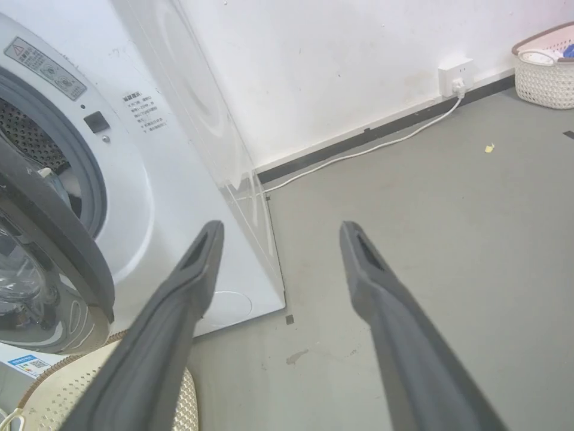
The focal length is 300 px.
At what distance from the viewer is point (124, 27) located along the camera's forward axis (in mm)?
283

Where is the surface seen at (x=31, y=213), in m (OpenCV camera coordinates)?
(-0.190, -0.002, 0.204)

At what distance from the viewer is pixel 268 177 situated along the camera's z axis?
3.316ft

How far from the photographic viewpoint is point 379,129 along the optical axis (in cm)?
97.7

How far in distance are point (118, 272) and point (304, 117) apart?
689 mm

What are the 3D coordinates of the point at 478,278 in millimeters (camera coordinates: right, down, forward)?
(358, 118, 558)

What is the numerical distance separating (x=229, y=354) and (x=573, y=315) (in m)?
0.605

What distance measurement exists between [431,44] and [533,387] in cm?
87.8

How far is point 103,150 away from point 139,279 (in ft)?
0.748

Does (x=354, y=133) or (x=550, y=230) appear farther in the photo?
(x=354, y=133)

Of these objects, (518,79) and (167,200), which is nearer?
(167,200)

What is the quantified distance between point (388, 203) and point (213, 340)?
0.543m

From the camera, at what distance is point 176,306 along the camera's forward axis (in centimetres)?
7.5

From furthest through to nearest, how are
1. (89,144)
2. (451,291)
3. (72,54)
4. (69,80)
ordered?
(451,291) → (89,144) → (69,80) → (72,54)

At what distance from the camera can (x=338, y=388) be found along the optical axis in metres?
0.496

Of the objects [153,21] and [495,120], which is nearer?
[153,21]

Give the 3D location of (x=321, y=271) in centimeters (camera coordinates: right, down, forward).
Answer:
(8.0, 12.9, 68.5)

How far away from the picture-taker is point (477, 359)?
465 millimetres

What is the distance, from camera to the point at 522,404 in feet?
1.339

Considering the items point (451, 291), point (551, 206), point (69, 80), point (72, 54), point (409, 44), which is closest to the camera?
point (72, 54)

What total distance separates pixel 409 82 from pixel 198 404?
1.016m

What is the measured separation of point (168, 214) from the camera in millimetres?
420

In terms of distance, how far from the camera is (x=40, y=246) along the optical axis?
0.220 metres
